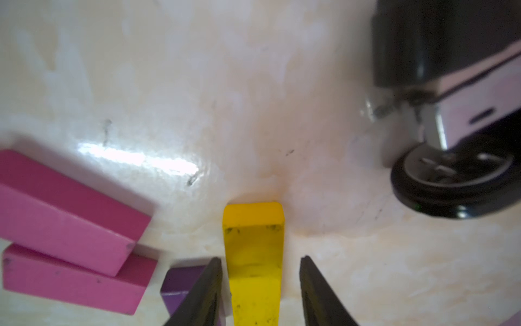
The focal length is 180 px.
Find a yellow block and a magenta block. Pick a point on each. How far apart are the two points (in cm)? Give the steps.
Yellow block: at (252, 222), depth ≈ 8.3 cm
Magenta block: at (58, 218), depth ≈ 7.2 cm
Offset across the image ≈ 7.7 cm
Depth offset = 8.3 - 7.2 = 1.1 cm
Total distance = √(offset across the image² + depth offset²) = √(7.7² + 1.1²) = 7.8 cm
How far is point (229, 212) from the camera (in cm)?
8.9
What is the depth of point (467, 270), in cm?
13.7
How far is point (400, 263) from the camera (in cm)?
12.7
